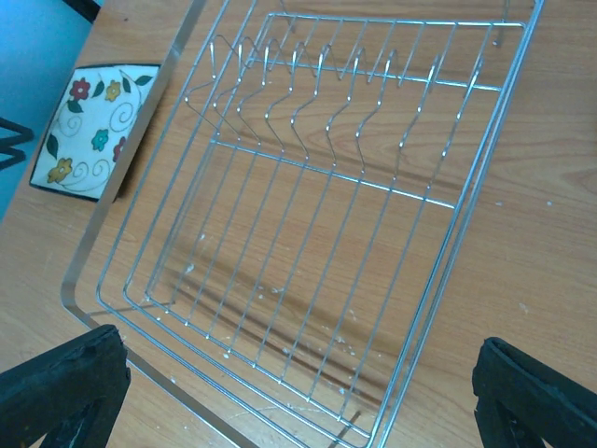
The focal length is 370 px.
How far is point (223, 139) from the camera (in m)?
0.45
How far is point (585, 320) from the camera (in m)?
0.26
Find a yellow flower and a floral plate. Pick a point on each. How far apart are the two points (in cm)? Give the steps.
Yellow flower: pixel (57, 175), depth ~ 55.3 cm
Floral plate: pixel (104, 97), depth ~ 55.9 cm
Offset in the image plane ~ 13.9 cm
Depth offset = 55.9 - 55.3 = 0.6 cm
Straight-line distance = sqrt(offset in the image plane**2 + depth offset**2) = sqrt(13.9**2 + 0.6**2) = 13.9 cm
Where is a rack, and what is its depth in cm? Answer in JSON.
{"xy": [284, 271], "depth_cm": 37.2}
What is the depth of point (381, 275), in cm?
33.1
